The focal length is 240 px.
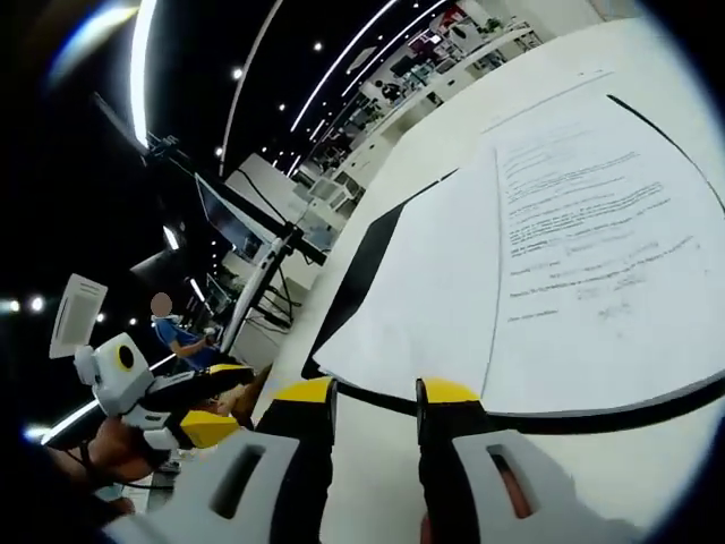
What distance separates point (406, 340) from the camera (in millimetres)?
193

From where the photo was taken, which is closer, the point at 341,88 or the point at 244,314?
the point at 244,314

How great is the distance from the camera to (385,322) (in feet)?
0.77

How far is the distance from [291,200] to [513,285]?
15.198 feet

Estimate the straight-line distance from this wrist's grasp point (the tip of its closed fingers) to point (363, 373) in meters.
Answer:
0.09

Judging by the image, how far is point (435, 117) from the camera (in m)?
0.68

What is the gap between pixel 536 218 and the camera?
14.5 centimetres

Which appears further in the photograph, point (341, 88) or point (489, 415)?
point (341, 88)

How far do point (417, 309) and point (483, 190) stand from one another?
145 mm

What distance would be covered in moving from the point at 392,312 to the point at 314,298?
0.30m

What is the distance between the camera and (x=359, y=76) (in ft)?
13.57

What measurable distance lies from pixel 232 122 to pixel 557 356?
13.746ft

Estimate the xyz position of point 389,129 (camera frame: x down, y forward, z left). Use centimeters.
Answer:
(-166.3, 232.7, -20.0)

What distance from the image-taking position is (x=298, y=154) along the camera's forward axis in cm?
485.1

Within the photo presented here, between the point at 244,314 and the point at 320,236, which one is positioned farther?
the point at 320,236

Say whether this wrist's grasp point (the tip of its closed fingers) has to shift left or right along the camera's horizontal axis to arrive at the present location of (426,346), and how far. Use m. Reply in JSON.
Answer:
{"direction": "right", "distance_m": 0.037}

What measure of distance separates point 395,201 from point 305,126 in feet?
18.24

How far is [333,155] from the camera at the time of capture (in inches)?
180.71

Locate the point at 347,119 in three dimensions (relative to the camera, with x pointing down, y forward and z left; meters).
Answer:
(-3.479, 4.437, 0.532)

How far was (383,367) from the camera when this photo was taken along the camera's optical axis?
0.20 metres

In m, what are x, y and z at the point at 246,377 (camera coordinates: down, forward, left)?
(0.111, 0.222, 0.138)

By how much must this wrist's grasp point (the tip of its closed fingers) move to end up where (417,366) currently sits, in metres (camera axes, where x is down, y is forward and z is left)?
(0.003, 0.039, -0.030)

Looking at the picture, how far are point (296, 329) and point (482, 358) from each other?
42.7 centimetres

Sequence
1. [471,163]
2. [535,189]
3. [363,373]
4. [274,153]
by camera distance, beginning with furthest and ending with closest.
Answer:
[274,153], [471,163], [363,373], [535,189]

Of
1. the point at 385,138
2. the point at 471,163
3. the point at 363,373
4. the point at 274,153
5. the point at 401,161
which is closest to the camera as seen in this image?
the point at 363,373

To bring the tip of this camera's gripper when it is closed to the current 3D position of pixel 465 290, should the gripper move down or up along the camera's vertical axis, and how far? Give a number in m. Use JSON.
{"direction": "up", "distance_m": 0.052}

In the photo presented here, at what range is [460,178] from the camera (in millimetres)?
280
